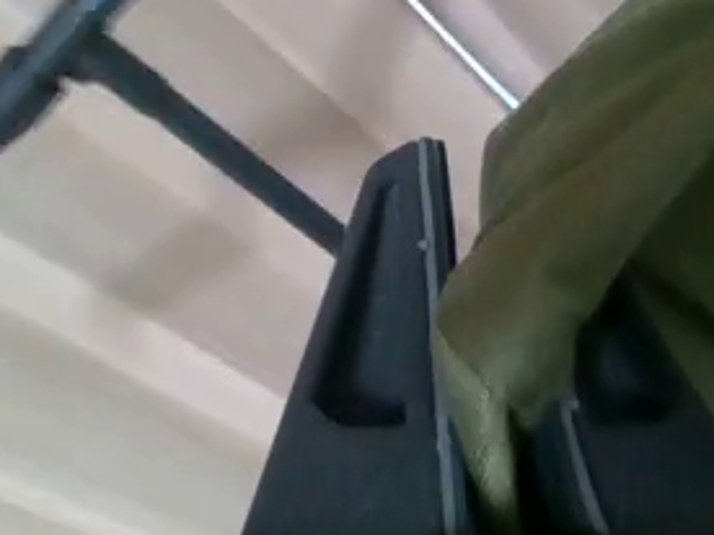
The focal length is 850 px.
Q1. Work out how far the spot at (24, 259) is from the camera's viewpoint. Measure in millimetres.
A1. 685 millimetres

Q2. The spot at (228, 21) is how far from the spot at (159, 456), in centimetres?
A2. 44.5 centimetres

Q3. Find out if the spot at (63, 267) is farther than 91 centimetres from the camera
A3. no

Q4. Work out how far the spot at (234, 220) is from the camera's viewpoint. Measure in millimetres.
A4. 709 millimetres

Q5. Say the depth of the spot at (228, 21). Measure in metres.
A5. 0.610 metres

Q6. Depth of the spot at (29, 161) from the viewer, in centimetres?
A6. 63.9 centimetres

